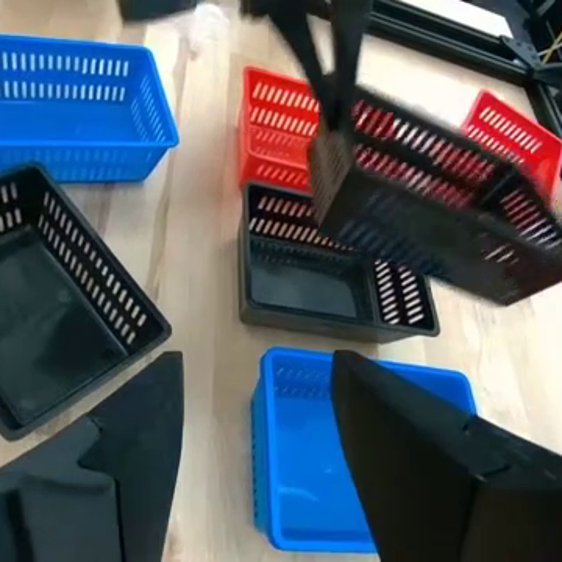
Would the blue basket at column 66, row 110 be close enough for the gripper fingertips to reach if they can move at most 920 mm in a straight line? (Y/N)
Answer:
Y
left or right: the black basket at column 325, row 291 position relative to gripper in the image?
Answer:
right
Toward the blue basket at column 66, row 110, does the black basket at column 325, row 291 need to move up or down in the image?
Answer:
up
